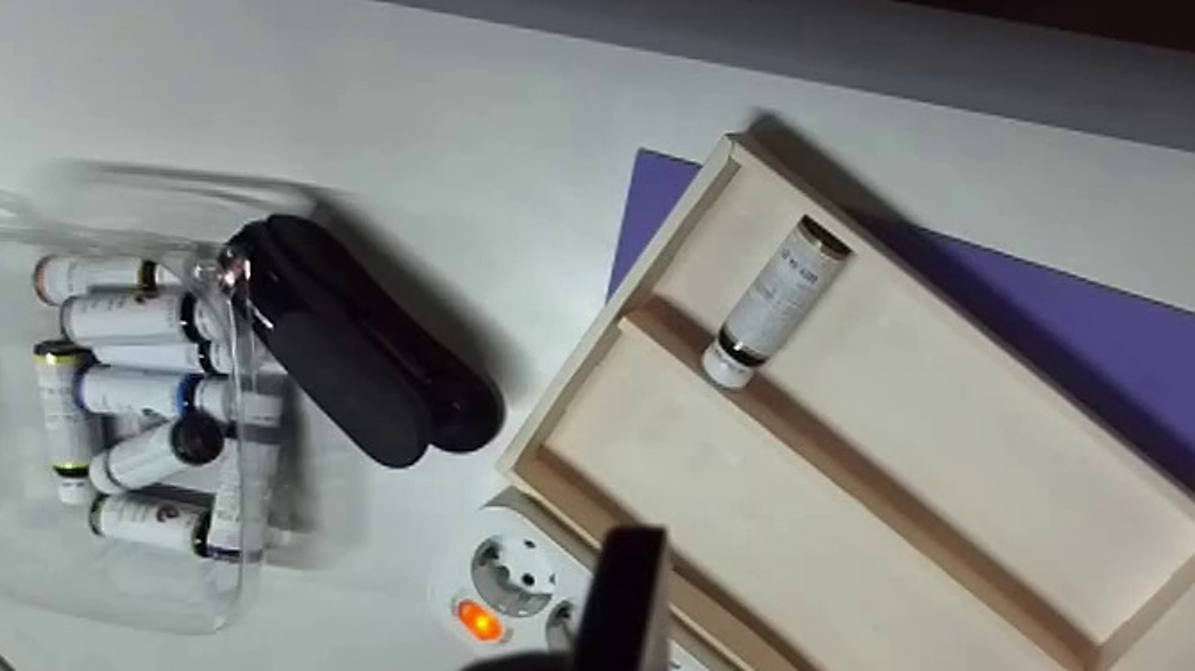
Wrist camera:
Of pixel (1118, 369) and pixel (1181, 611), pixel (1118, 369) is lower.
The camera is 52.0 cm above the table.
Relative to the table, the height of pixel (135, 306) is 3.3 cm.
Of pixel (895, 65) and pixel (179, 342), pixel (895, 65) is lower.
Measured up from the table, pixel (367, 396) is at 5.2 cm.
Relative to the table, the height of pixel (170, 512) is 1.6 cm.
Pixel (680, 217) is 1.6 cm above the table.
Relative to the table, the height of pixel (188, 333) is 2.8 cm.
